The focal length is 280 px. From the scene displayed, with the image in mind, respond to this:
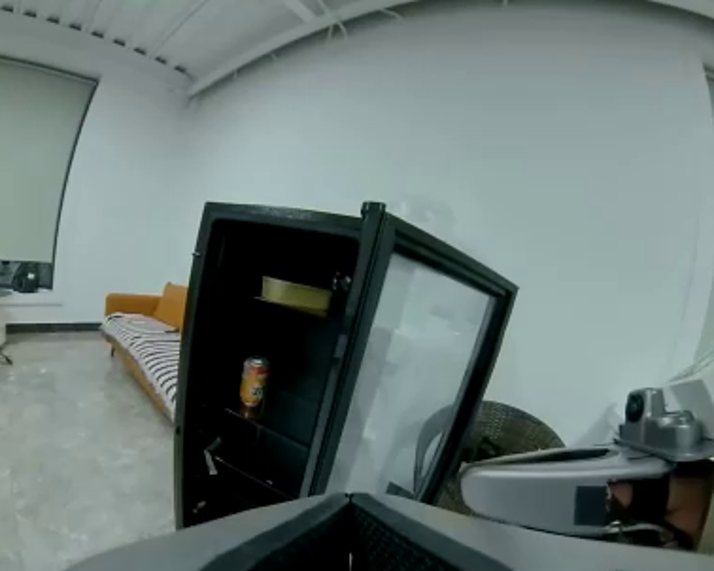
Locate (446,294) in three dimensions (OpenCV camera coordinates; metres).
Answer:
(0.158, 0.012, 0.497)

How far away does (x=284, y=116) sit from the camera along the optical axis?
180.3 centimetres

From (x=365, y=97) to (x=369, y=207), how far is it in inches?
54.09

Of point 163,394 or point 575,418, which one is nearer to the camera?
point 575,418

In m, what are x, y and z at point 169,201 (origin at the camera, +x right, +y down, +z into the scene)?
(-1.726, -0.862, 2.426)

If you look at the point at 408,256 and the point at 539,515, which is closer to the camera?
the point at 539,515

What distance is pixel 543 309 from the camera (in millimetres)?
911

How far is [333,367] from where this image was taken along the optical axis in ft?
1.262

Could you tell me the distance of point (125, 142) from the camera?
7.472ft

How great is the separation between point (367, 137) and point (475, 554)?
154.7 cm

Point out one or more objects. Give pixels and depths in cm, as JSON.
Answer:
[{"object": "can", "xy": [254, 382], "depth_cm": 62.3}, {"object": "container", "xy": [297, 294], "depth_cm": 60.3}]

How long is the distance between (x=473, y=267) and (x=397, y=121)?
1.097 meters

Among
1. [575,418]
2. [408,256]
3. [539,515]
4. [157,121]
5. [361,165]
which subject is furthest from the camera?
[157,121]

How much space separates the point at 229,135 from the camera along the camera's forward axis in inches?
83.70

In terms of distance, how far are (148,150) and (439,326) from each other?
10.780ft

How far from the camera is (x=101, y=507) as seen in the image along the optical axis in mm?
591

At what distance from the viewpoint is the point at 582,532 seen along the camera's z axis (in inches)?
3.04

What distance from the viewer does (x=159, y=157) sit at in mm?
2537
